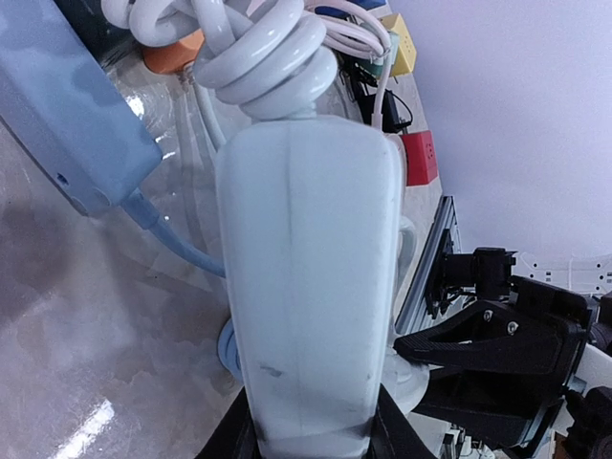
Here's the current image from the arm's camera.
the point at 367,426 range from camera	7 cm
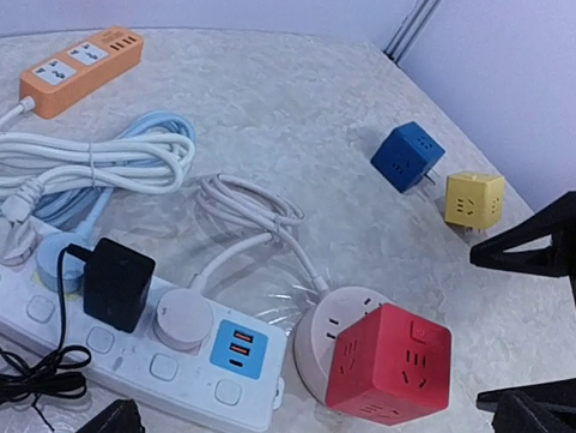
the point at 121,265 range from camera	21 cm
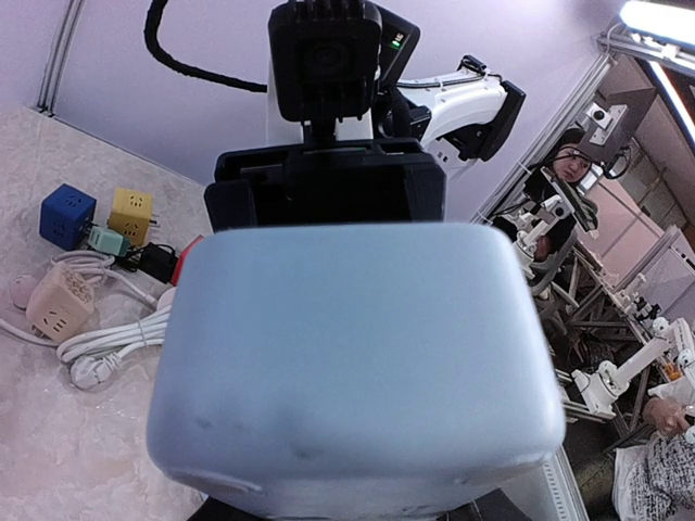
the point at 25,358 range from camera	29 cm
